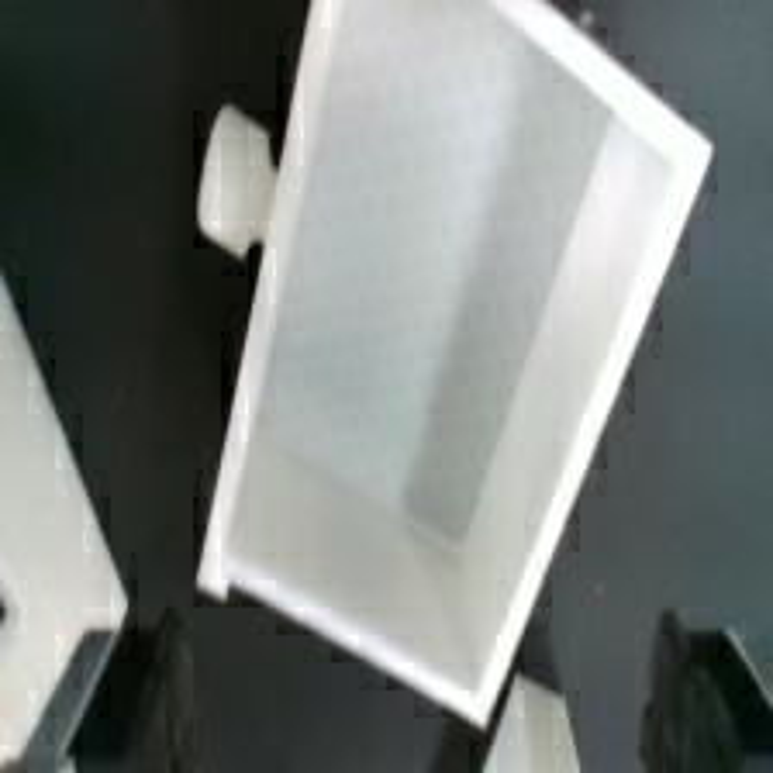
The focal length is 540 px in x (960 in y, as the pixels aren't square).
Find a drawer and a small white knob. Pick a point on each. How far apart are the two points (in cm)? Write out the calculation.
Drawer: pixel (467, 329), depth ≈ 17.4 cm
Small white knob: pixel (232, 181), depth ≈ 14.1 cm
Gap across the image ≈ 6.8 cm
Depth gap = 17.4 − 14.1 = 3.3 cm
Straight-line distance = √(gap across the image² + depth gap²) = √(6.8² + 3.3²) = 7.6 cm
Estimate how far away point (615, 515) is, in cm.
19.3
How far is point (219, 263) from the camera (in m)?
0.169
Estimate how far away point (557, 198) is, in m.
0.162
